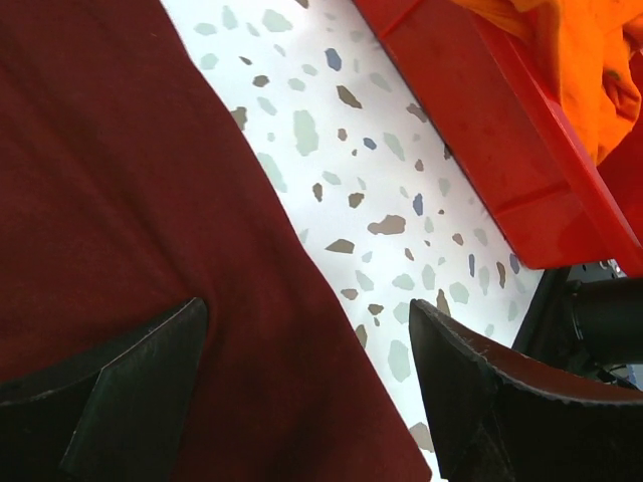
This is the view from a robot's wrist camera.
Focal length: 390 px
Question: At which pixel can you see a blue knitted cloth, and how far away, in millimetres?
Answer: I can't find the blue knitted cloth in this picture.

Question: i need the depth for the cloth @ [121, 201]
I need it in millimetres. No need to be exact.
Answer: 142 mm

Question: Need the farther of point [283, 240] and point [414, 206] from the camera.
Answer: Point [414, 206]

